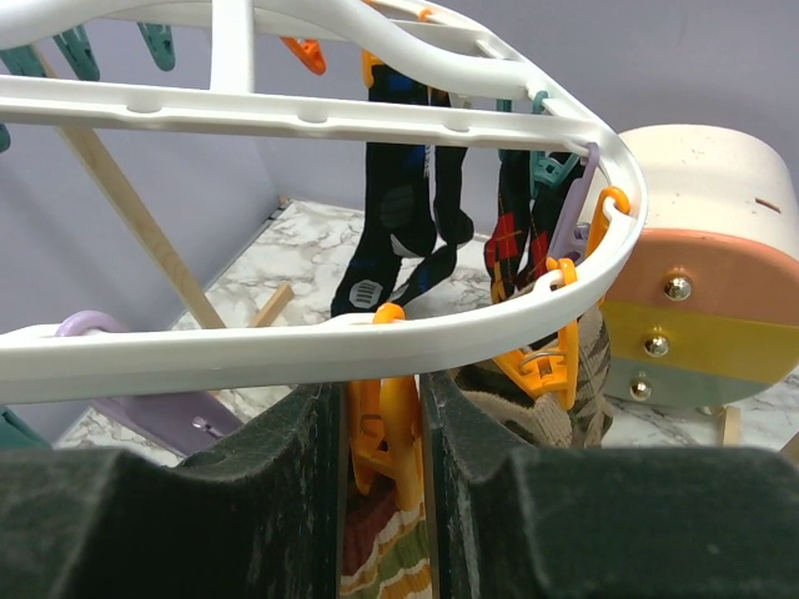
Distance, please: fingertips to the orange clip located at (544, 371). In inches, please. about 2.6 inches
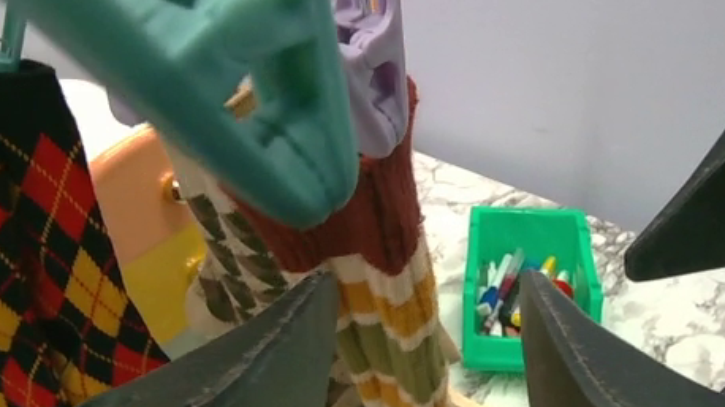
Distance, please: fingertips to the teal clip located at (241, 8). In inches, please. about 3.1 inches
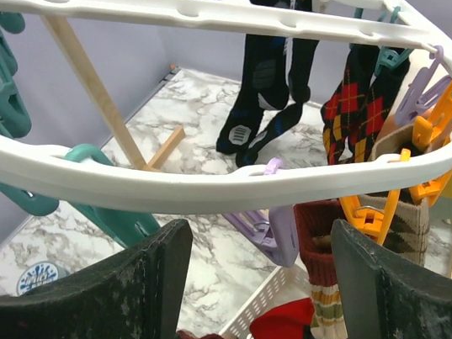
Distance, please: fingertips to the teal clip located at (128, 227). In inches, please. about 2.1 inches
